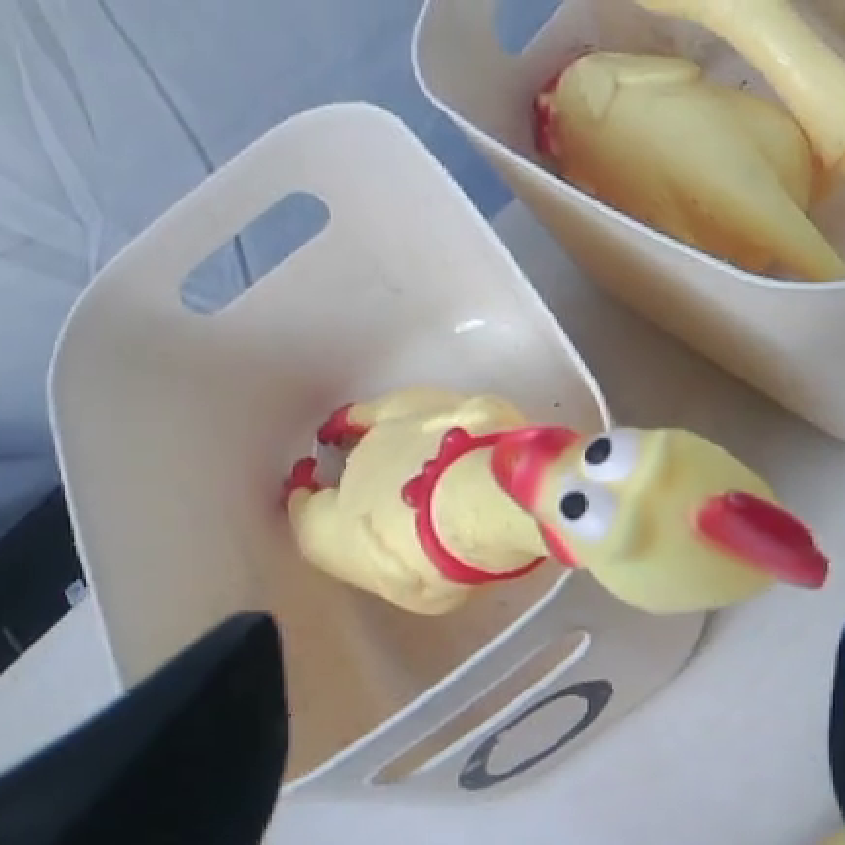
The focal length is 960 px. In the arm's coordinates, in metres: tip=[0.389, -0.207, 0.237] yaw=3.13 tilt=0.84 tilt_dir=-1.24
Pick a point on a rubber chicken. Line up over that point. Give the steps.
Rubber chicken: pixel (456, 493)
Spot straight below the gripper: (818, 797)
Error right in the image ≈ -0.079 m
Error up in the image ≈ 0.076 m
Image right, in the arm's axes = (cos(yaw), sin(yaw)) = (cos(3.13), sin(3.13)) = (-1.000, 0.012)
Image up, in the arm's axes = (-sin(yaw), cos(yaw)) = (-0.012, -1.000)
Move = error right × image right + error up × image up = -0.079 × (-1.000, 0.012) + 0.076 × (-0.012, -1.000) = (0.078, -0.077) m
New position = tip + move = (0.389, -0.207) + (0.078, -0.077) = (0.467, -0.284) m
Distance to move = √(0.078² + (-0.077)²) = 0.110 m
Already lined up (within 0.02 m)? 0.110 ≥ 0.02, so no
